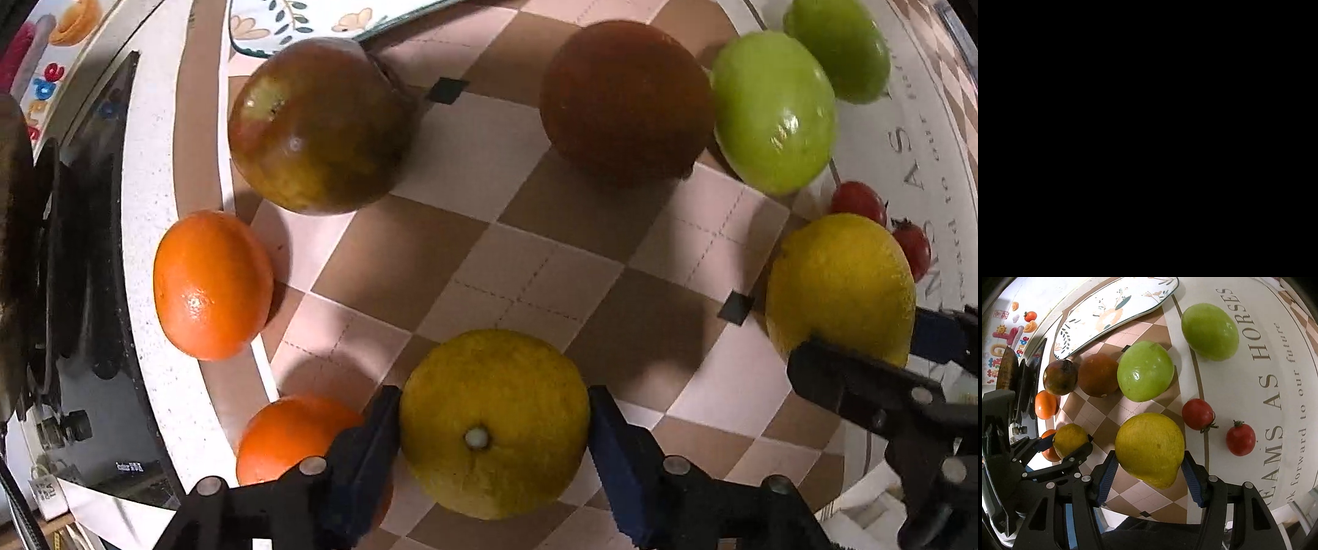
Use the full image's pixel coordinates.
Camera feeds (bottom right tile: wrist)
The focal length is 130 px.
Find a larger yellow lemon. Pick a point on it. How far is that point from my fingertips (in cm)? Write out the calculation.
Where the fingertips would meet: pixel (1150, 455), depth ≈ 12.9 cm
Larger yellow lemon: pixel (1150, 449), depth ≈ 8.9 cm
Ahead = object depth − fingertip depth = 8.9 − 12.9 = -4.0 cm
Right of the fingertips ≈ 0.0 cm
Down from the fingertips ≈ -1.6 cm
Total distance = √(ahead² + right² + down²) = √((-4.0)² + 0.0² + (-1.6)²) = 4.3 cm
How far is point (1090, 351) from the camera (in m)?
0.166
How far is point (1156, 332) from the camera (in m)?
0.126
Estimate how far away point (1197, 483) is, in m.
0.071
